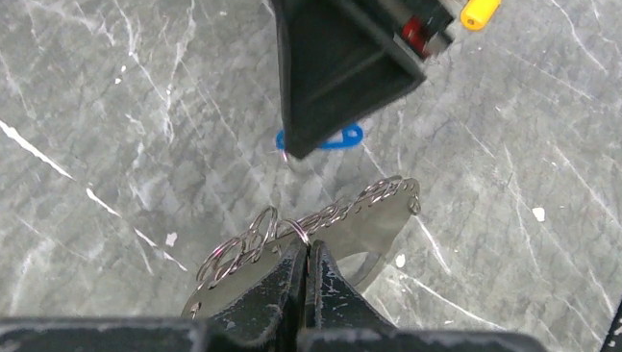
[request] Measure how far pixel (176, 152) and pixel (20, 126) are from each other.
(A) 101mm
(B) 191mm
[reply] A
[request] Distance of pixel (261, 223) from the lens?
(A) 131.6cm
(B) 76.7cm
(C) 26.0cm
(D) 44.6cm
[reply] C
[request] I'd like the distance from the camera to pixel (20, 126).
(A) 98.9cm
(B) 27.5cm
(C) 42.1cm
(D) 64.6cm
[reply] B
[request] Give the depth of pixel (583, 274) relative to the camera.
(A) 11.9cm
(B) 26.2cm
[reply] B
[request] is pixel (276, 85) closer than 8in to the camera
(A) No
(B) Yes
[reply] A
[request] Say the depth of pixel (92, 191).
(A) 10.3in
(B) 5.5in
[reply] A
